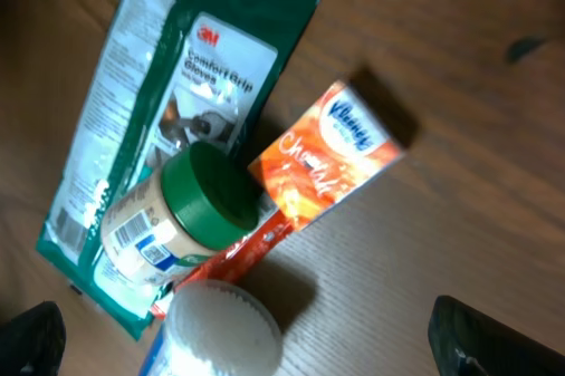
If only the barcode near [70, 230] can be moved, which way, left or right, should it go in the camera image to line up with the gripper? -> Right.
For someone opposite the camera, to bring the packet near [336, 150] closer to the white-lidded jar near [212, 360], should I say move it to your right or left? -> Right.
If a sensor reports each object's distance from the lens in meters, which reading would be higher, the packet near [336, 150] or the barcode? -> The barcode.
In a re-render with exponential distance fog, which would show stronger contrast, the barcode or the packet near [336, 150]? -> The packet.
If the packet near [336, 150] slid into the barcode, which way would the barcode get knocked from the camera's view, right or left? -> Left.
